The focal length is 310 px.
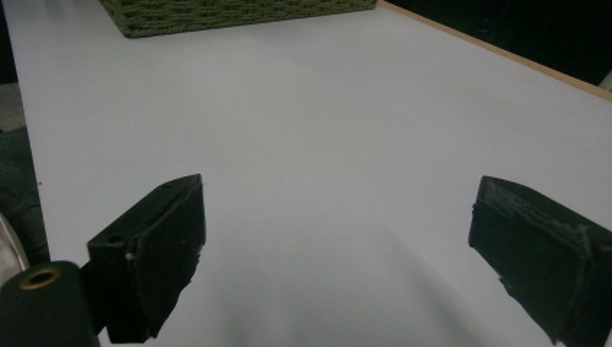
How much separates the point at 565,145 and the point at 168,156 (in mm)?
317

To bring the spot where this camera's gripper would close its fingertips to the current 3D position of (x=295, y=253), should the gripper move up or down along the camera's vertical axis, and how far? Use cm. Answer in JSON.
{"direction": "down", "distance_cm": 3.5}

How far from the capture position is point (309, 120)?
0.831ft

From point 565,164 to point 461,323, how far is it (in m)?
0.182

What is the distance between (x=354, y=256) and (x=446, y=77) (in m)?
0.264

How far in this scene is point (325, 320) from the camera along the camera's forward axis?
140 mm

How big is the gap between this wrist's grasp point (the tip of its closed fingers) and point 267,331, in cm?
7.0

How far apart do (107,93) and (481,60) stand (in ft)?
1.357

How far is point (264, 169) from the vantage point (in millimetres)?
206

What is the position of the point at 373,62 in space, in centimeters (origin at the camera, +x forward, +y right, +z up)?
(35.1, 7.6, 12.3)

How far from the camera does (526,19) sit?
4.215ft

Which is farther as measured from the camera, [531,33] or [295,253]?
[531,33]

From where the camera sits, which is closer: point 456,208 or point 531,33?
point 456,208

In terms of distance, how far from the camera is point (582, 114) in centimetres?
30.9

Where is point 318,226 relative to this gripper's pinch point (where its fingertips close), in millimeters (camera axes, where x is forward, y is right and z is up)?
(65, -2, -24)

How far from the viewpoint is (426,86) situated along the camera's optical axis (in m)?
0.321

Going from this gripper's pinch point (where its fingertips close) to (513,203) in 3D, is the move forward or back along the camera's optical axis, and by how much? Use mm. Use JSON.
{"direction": "back", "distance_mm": 35}

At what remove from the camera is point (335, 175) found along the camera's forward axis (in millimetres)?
208

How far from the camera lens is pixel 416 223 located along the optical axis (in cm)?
18.6

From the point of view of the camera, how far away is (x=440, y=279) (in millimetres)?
160

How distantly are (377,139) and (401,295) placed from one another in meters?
0.126

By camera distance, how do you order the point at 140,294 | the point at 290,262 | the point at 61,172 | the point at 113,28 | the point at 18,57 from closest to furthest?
the point at 140,294
the point at 290,262
the point at 61,172
the point at 18,57
the point at 113,28

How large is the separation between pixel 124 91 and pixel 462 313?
0.286 meters

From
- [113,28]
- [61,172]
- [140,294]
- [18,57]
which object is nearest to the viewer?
[140,294]

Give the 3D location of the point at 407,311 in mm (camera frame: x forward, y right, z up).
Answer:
(146, 48, -65)

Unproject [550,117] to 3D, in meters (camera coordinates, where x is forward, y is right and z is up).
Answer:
(0.297, 0.234, 0.053)

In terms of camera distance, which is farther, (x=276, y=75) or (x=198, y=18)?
(x=198, y=18)
